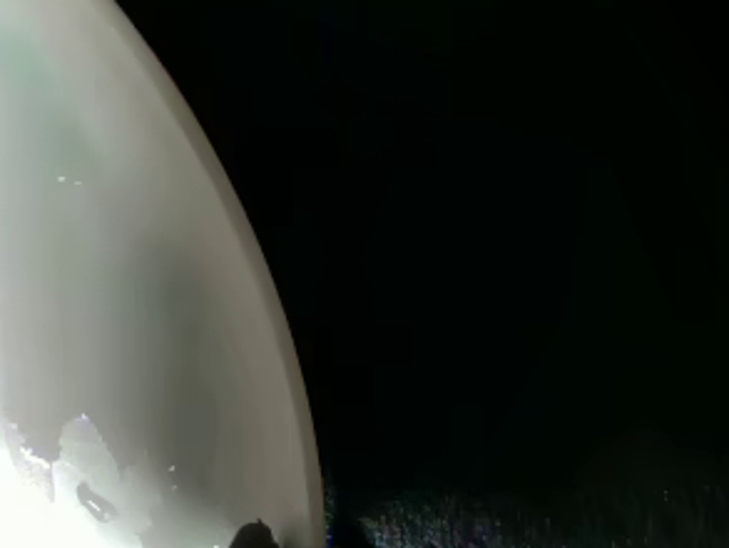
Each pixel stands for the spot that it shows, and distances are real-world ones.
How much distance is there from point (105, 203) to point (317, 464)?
0.141 ft

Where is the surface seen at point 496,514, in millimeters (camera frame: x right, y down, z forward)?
(17, 32, 107)

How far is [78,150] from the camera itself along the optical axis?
0.324ft

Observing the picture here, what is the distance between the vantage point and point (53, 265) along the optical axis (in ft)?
0.33

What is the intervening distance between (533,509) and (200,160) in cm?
6.2

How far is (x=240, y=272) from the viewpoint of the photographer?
102 millimetres

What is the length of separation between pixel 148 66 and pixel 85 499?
0.06 m

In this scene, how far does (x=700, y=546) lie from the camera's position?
4.31 inches

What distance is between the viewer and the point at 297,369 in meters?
0.10

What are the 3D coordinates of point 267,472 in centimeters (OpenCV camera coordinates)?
(-1.3, 2.6, 10.4)

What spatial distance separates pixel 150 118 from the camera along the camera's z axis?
0.324 feet

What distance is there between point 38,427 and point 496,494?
6.1 cm

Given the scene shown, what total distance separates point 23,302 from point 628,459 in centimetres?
8.1

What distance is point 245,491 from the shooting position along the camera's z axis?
0.341ft

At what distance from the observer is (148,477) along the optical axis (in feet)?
0.34

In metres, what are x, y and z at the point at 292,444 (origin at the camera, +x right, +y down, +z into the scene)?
(-0.010, 0.022, 0.104)

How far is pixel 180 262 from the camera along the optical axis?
0.334 ft
